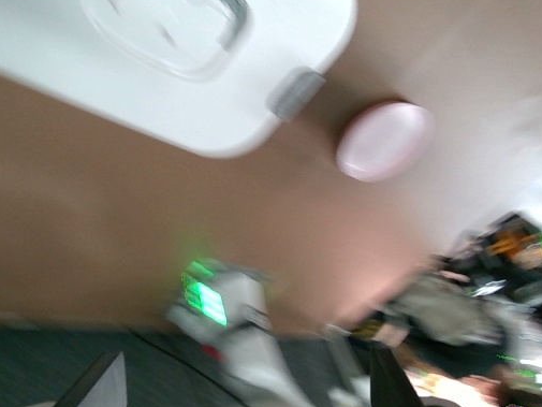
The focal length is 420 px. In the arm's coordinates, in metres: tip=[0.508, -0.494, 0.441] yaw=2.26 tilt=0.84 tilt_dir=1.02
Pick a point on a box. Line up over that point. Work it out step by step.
Box: pixel (143, 35)
Going straight down, the gripper lands at: (135, 20)
Gap right in the picture ≈ 0.003 m
Gap up in the picture ≈ -0.014 m
Picture right, in the arm's axes = (cos(yaw), sin(yaw)) = (cos(2.26), sin(2.26)) = (-0.636, 0.772)
Picture up, in the arm's axes = (-sin(yaw), cos(yaw)) = (-0.772, -0.636)
Move = gap right × picture right + gap up × picture up = 0.003 × (-0.636, 0.772) + (-0.014) × (-0.772, -0.636) = (0.009, 0.011) m
Target = tip + move = (0.508, -0.494) + (0.009, 0.011) = (0.517, -0.483) m
Distance to move = √(0.009² + 0.011²) = 0.014 m
Lined up before moving (within 0.02 m)? 0.014 < 0.02, so yes
